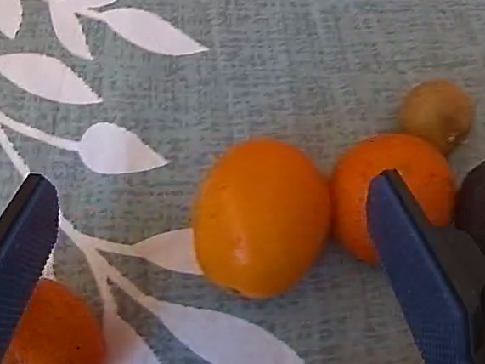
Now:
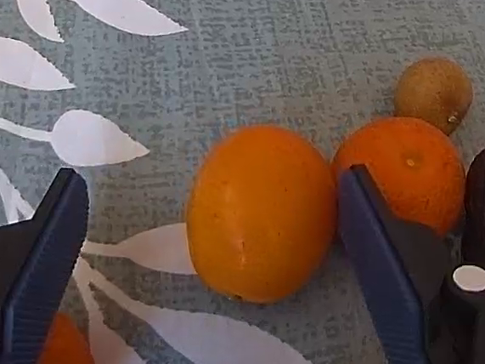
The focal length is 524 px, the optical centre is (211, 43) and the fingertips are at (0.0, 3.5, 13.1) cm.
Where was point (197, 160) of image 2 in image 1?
[207, 170]
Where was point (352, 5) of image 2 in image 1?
[366, 27]
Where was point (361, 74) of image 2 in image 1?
[370, 94]
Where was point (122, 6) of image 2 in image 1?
[148, 27]
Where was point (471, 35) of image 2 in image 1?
[482, 56]
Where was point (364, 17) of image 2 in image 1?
[377, 39]
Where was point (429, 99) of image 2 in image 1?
[430, 118]
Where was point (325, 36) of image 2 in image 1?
[338, 57]
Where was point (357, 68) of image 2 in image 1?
[366, 88]
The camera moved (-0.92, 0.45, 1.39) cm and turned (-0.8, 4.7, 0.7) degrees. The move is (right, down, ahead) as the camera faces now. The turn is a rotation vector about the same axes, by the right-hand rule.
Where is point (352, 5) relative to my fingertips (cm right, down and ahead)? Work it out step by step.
Match in image 1: (366, 27)
Lens distortion: small
With the camera's turn undone = (366, 27) rotated by (0.8, -4.7, -0.7) degrees = (320, 18)
Parallax in x = 320 - 352 = -32 px
Pixels from centre = 320 - 211 = 109 px
Depth = (focal length · move right - pixels from centre · move ahead) / parallax = (524 · (-0.92) - 109 · 1.39) / (-32) = (-482.08 - 151.51) / (-32) = -633.59 / (-32) = 19.8 cm
Right of the camera ≈ 5.5 cm
Down from the camera ≈ -1.5 cm
Offset = (right, down, depth) - fingertips = (5.5, -1.5, 19.8) - (0.0, 3.5, 13.1) = (5.5, -5.0, 6.7) cm
Between the fingers? no
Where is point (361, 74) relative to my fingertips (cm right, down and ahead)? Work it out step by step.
Match in image 1: (370, 94)
Lens distortion: small
With the camera's turn undone = (370, 94) rotated by (0.8, -4.7, -0.7) degrees = (324, 84)
Parallax in x = 324 - 361 = -37 px
Pixels from centre = 324 - 211 = 113 px
Depth = (focal length · move right - pixels from centre · move ahead) / parallax = (524 · (-0.92) - 113 · 1.39) / (-37) = (-482.08 - 157.07) / (-37) = -639.15 / (-37) = 17.3 cm
Right of the camera ≈ 5.1 cm
Down from the camera ≈ 1.1 cm
Offset = (right, down, depth) - fingertips = (5.1, 1.1, 17.3) - (0.0, 3.5, 13.1) = (5.1, -2.4, 4.2) cm
Between the fingers? no
